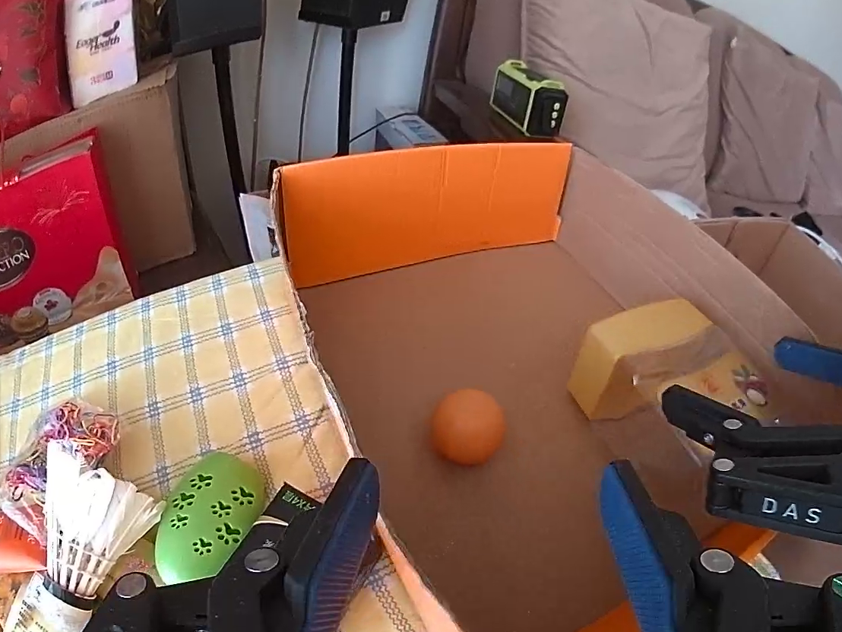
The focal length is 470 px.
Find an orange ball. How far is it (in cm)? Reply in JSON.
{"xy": [468, 420], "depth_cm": 22.6}
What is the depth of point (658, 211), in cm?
31.9
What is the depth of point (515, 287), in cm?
35.4
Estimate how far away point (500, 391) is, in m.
0.283
